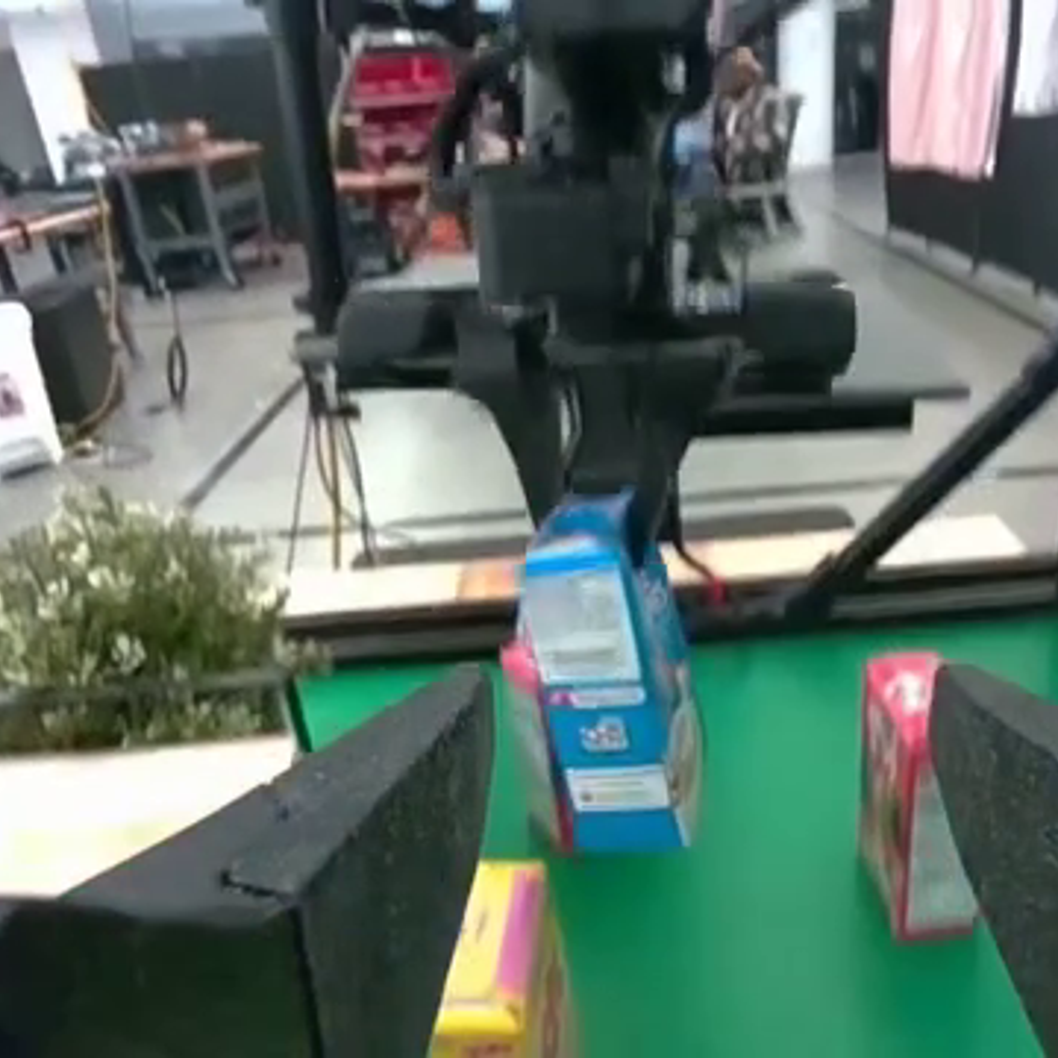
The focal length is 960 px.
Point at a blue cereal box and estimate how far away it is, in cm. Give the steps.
Pixel: (609, 739)
Opposite edges: (569, 501), (628, 852)
Size in the image = √((628 - 569)² + (852 - 501)²) = 356 px
Real size ≈ 13.6 cm
Depth = focal length · real size / size in the image = 960 · 13.6 / 356 = 36.7 cm
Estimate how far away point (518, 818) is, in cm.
57.8
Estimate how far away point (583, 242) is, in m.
0.285
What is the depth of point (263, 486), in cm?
344.2
